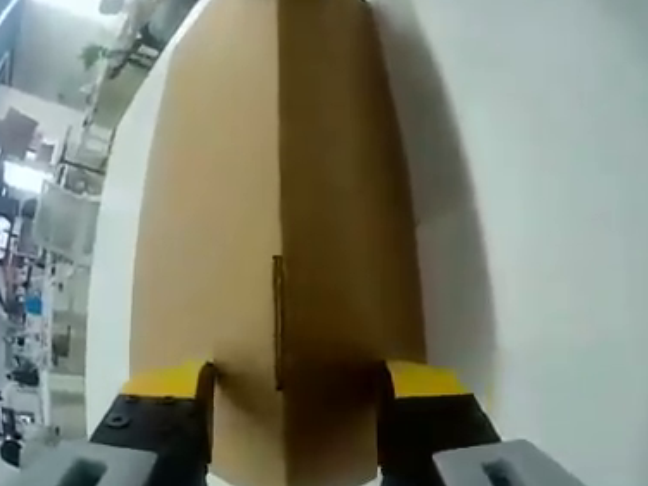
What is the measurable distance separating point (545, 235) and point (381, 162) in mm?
85

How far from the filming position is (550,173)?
13.8cm

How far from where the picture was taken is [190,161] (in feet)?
0.557

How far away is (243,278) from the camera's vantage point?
123 millimetres

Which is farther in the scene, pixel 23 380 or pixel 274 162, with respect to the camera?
pixel 23 380

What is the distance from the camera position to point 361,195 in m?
0.152

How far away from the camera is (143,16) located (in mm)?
2676

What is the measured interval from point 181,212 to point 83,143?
374.5 centimetres

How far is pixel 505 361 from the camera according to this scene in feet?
0.458

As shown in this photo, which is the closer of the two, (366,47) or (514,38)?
(514,38)

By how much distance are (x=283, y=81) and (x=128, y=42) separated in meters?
3.807

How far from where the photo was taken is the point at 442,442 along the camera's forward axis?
0.239ft

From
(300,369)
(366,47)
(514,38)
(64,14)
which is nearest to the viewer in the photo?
(300,369)

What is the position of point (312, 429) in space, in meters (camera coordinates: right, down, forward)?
(-0.002, 0.060, 0.106)

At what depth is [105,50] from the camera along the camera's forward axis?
3231mm

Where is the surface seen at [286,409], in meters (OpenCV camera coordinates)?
(-0.010, 0.050, 0.102)

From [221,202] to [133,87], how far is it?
390.7 centimetres
